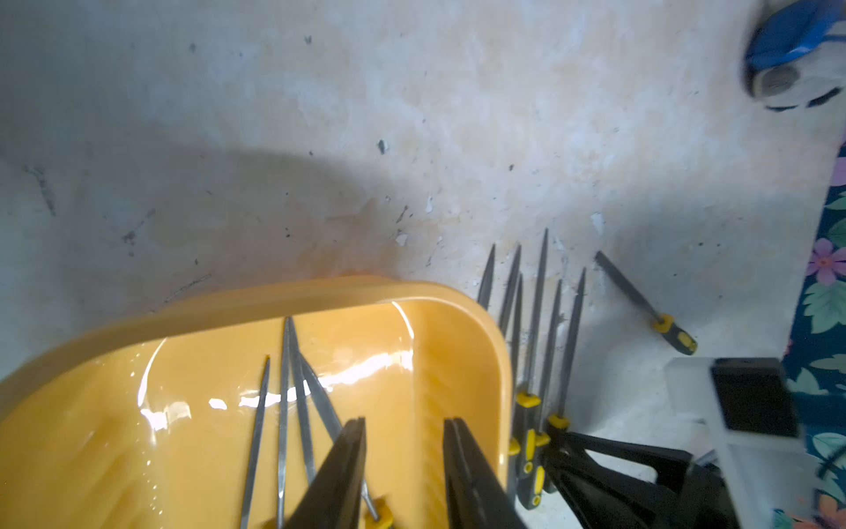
<question>Would the gripper have to move left or right to meet the thin dark blade at 615,274?</question>
<answer>right</answer>
<question>Please report the distance between the lens and the thin dark blade at 615,274.</question>
<answer>~245mm</answer>
